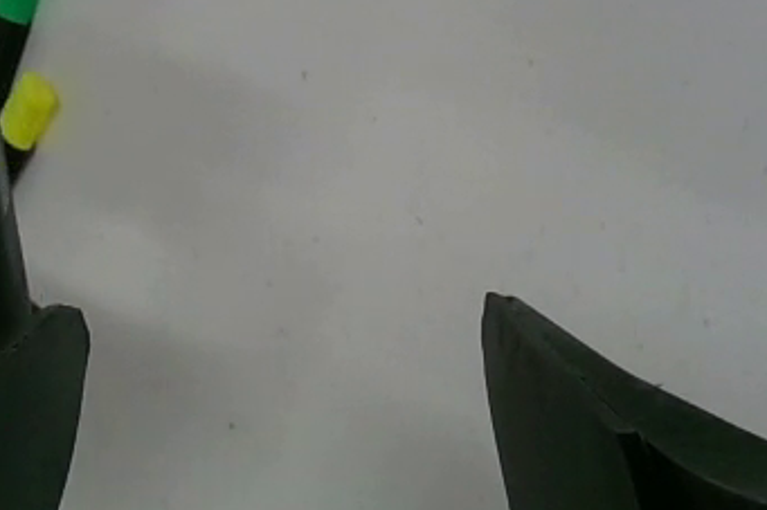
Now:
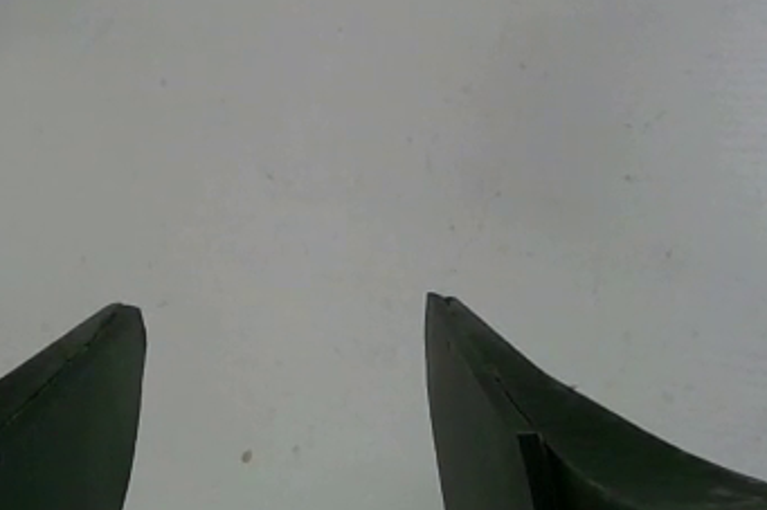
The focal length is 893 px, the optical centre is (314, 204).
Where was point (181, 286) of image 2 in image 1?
[303, 318]
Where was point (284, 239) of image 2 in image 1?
[429, 300]
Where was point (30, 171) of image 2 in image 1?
[144, 140]
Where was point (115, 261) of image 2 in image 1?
[231, 269]
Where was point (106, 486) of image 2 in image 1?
on the gripper
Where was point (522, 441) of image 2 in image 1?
on the gripper
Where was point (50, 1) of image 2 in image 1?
out of view
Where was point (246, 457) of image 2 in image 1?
out of view
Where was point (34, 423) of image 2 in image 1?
on the gripper
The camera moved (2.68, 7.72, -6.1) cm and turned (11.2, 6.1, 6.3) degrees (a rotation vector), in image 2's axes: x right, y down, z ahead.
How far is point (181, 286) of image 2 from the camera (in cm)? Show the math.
Match in image 1: (303, 318)
Lens distortion: small
Corrected for the turn = (303, 318) rotated by (-11.2, -6.1, -6.3) degrees = (228, 509)
Disparity in y = 509 - 286 = 223 px
Pixels from centre = 509 - 204 = 305 px
Depth = (focal length * move down - pixels from centre * move ahead) / disparity = (893 * 7.72 - 305 * (-6.1)) / 223 = (6893.96 - (-1860.5)) / 223 = 8754.46 / 223 = 39.3 cm
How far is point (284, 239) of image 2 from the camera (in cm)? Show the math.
Match in image 1: (429, 300)
Lens distortion: small
Corrected for the turn = (429, 300) rotated by (-11.2, -6.1, -6.3) degrees = (356, 472)
Disparity in y = 472 - 239 = 233 px
Pixels from centre = 472 - 204 = 268 px
Depth = (focal length * move down - pixels from centre * move ahead) / disparity = (893 * 7.72 - 268 * (-6.1)) / 233 = (6893.96 - (-1634.8)) / 233 = 8528.76 / 233 = 36.6 cm
